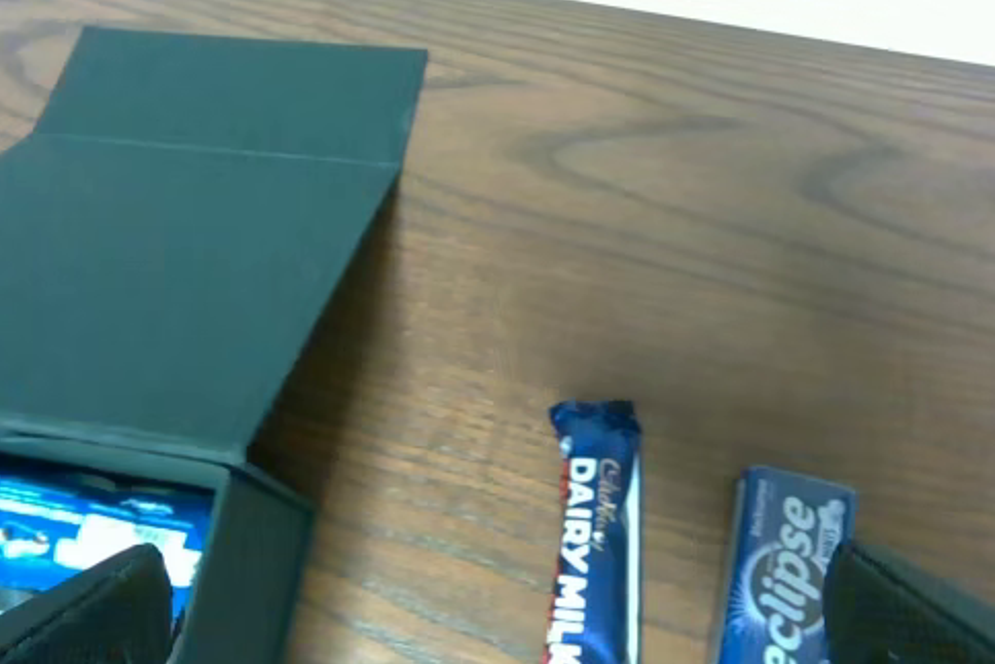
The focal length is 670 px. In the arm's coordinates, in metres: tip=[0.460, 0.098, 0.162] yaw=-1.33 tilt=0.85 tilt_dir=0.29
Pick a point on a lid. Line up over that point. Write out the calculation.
Lid: at (85, 305)
Going straight down, the gripper lands at: (514, 630)
Error right in the picture ≈ -0.155 m
Error up in the picture ≈ 0.107 m
Picture right, in the arm's axes = (cos(yaw), sin(yaw)) = (cos(-1.33), sin(-1.33)) = (0.238, -0.971)
Picture up, in the arm's axes = (-sin(yaw), cos(yaw)) = (0.971, 0.238)
Move = error right × picture right + error up × picture up = -0.155 × (0.238, -0.971) + 0.107 × (0.971, 0.238) = (0.067, 0.176) m
New position = tip + move = (0.460, 0.098) + (0.067, 0.176) = (0.527, 0.274) m
Length of the move = √(0.067² + 0.176²) = 0.188 m
Lined up before moving (within 0.02 m)? 0.188 ≥ 0.02, so no
